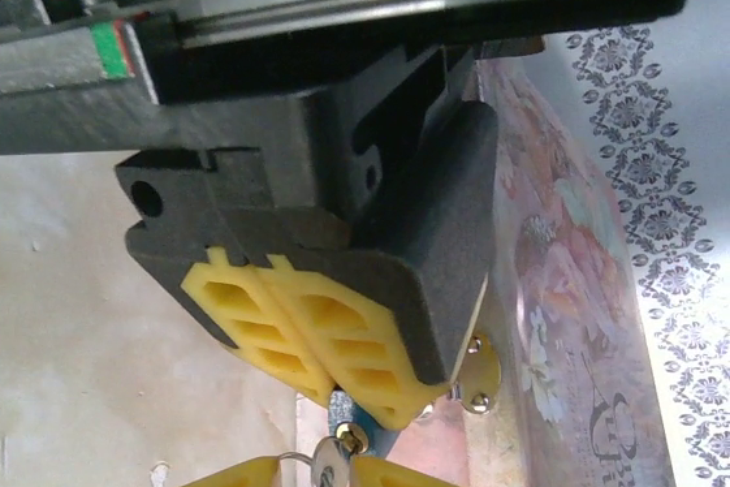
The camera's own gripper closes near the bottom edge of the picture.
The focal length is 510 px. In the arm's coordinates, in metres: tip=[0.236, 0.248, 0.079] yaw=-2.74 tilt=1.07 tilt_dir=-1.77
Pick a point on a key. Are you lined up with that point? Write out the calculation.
Key: at (327, 478)
Spot straight below the gripper: (126, 481)
Offset right in the image ≈ 0.017 m
Offset up in the image ≈ 0.000 m
Image right, in the arm's axes = (cos(yaw), sin(yaw)) = (cos(-2.74), sin(-2.74)) = (-0.920, -0.391)
Image up, in the arm's axes = (-sin(yaw), cos(yaw)) = (0.391, -0.920)
Move = offset right × image right + offset up × image up = 0.017 × (-0.920, -0.391) + 0.000 × (0.391, -0.920) = (-0.016, -0.007) m
Target = tip + move = (0.236, 0.248) + (-0.016, -0.007) = (0.220, 0.241) m
Distance to move = √((-0.016)² + (-0.007)²) = 0.017 m
Lined up (within 0.02 m)? 0.017 < 0.02, so yes
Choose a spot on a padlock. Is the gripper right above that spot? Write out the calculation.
Padlock: at (368, 431)
Spot straight below the gripper: (126, 481)
Offset right in the image ≈ 0.020 m
Offset up in the image ≈ 0.010 m
Image right, in the arm's axes = (cos(yaw), sin(yaw)) = (cos(-2.74), sin(-2.74)) = (-0.920, -0.391)
Image up, in the arm's axes = (-sin(yaw), cos(yaw)) = (0.391, -0.920)
Move = offset right × image right + offset up × image up = 0.020 × (-0.920, -0.391) + 0.010 × (0.391, -0.920) = (-0.014, -0.017) m
Target = tip + move = (0.236, 0.248) + (-0.014, -0.017) = (0.222, 0.231) m
Distance to move = √((-0.014)² + (-0.017)²) = 0.022 m
Lined up (within 0.02 m)? 0.022 ≥ 0.02, so no
